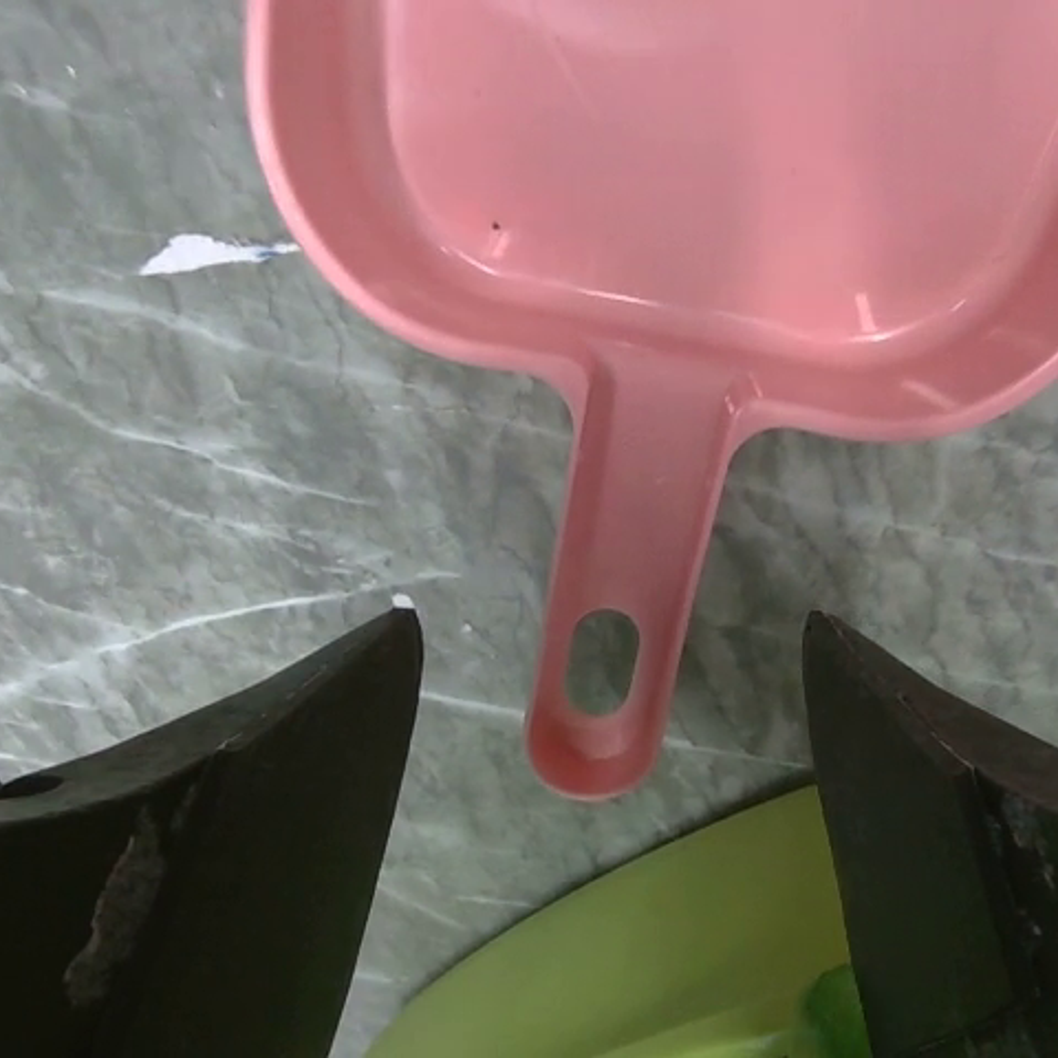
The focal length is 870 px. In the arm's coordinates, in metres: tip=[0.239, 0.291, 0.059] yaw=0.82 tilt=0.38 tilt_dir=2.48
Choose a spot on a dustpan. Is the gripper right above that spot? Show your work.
Dustpan: at (845, 219)
Going straight down, the gripper lands at: (608, 622)
Error right in the picture ~ 0.042 m
Error up in the picture ~ 0.061 m
Picture right, in the arm's axes = (cos(yaw), sin(yaw)) = (cos(0.82), sin(0.82)) = (0.682, 0.731)
Picture up, in the arm's axes = (-sin(yaw), cos(yaw)) = (-0.731, 0.682)
Move = error right * picture right + error up * picture up = 0.042 * (0.682, 0.731) + 0.061 * (-0.731, 0.682) = (-0.016, 0.072) m
Target = tip + move = (0.239, 0.291) + (-0.016, 0.072) = (0.223, 0.363) m
Length of the move = sqrt((-0.016)**2 + 0.072**2) = 0.074 m
Lined up (within 0.02 m)? 0.074 >= 0.02, so no
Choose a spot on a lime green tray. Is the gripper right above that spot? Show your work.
Lime green tray: at (688, 953)
Going straight down, the gripper lands at: (608, 622)
Error right in the picture ~ 0.016 m
Error up in the picture ~ -0.080 m
Picture right, in the arm's axes = (cos(yaw), sin(yaw)) = (cos(0.82), sin(0.82)) = (0.682, 0.731)
Picture up, in the arm's axes = (-sin(yaw), cos(yaw)) = (-0.731, 0.682)
Move = error right * picture right + error up * picture up = 0.016 * (0.682, 0.731) + (-0.080) * (-0.731, 0.682) = (0.069, -0.043) m
Target = tip + move = (0.239, 0.291) + (0.069, -0.043) = (0.308, 0.248) m
Length of the move = sqrt(0.069**2 + (-0.043)**2) = 0.081 m
Lined up (within 0.02 m)? 0.081 >= 0.02, so no
